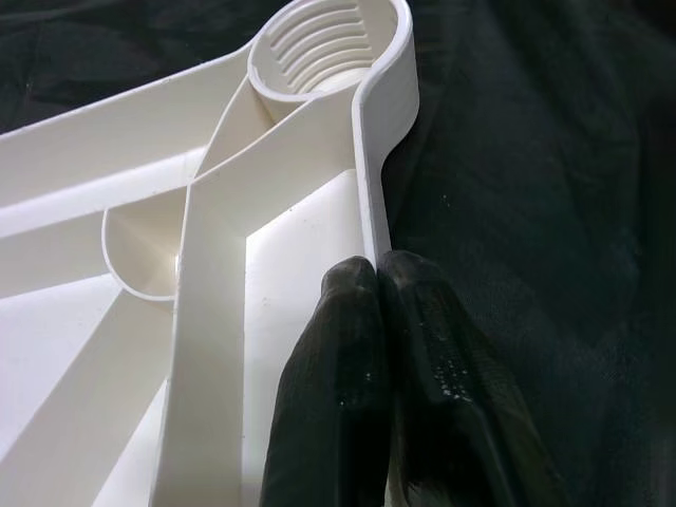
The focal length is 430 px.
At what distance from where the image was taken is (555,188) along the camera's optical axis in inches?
5.38

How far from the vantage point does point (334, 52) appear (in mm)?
170

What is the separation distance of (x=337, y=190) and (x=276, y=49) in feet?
0.217

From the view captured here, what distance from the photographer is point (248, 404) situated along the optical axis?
0.129 metres

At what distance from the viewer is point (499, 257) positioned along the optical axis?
13.0cm

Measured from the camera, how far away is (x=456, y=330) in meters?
0.065

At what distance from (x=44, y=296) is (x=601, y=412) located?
0.220 metres

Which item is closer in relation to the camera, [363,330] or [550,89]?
[363,330]

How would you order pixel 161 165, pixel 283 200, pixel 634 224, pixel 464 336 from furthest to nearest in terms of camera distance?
pixel 161 165
pixel 283 200
pixel 634 224
pixel 464 336

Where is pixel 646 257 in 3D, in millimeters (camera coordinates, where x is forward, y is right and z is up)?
(118, 86, -1)

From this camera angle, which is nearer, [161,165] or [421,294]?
[421,294]

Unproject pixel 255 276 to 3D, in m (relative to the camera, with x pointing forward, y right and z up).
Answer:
(0.151, -0.031, -0.008)

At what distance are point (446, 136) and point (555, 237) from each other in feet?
0.174

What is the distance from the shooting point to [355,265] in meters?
0.083

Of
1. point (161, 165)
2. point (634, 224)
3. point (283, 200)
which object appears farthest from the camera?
point (161, 165)

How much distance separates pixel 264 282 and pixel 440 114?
0.296 ft

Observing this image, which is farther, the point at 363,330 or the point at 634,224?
the point at 634,224

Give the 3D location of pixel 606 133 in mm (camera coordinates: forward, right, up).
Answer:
(140, 88, 40)

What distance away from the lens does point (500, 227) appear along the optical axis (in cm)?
13.5

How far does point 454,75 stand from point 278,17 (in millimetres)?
72

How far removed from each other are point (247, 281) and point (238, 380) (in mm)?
35

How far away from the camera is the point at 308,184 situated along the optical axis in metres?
0.156

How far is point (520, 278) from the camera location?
0.414ft
